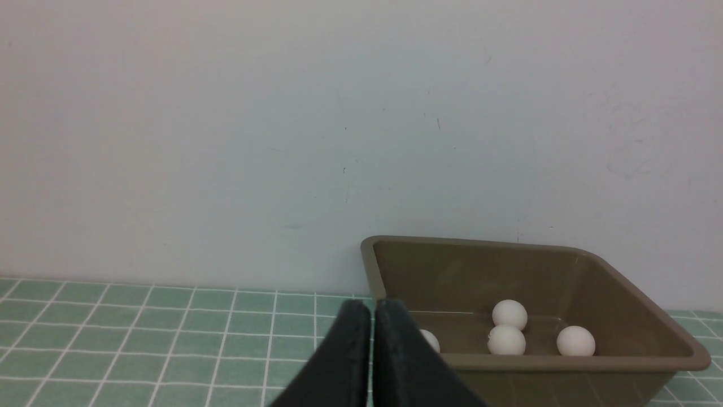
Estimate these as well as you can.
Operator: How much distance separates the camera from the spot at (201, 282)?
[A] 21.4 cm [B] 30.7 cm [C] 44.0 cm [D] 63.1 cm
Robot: [D]
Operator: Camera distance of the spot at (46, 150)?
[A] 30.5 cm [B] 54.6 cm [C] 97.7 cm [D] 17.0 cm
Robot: [B]
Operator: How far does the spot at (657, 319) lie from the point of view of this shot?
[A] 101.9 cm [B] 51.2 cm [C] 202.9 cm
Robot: [B]
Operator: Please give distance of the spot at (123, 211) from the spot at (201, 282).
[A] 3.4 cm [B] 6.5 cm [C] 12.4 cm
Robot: [C]
